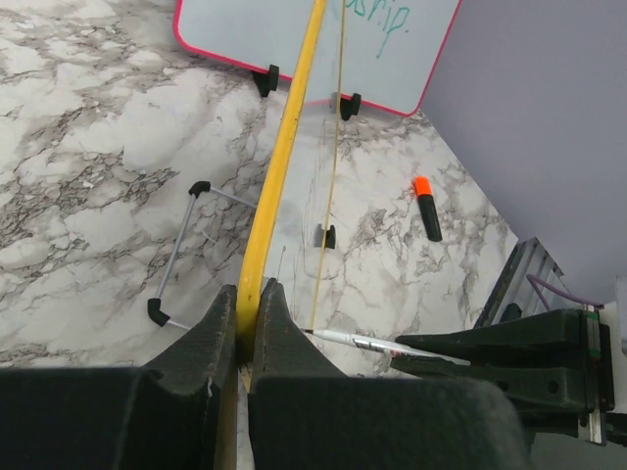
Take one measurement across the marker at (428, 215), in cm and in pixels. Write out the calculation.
Physical span ≈ 10.7 cm
Edges: (419, 176), (435, 241)
Apparent span = √((435 - 419)² + (241 - 176)²) = 67 px
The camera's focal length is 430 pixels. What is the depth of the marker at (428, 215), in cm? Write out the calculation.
Depth = focal length × physical span / apparent span = 430 × 10.7 / 67 = 68.7 cm
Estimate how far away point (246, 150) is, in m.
0.50
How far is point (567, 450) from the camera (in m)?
0.58
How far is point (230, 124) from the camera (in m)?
0.50
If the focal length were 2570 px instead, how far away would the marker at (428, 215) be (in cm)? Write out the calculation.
Depth = focal length × physical span / apparent span = 2570 × 10.7 / 67 = 410.4 cm
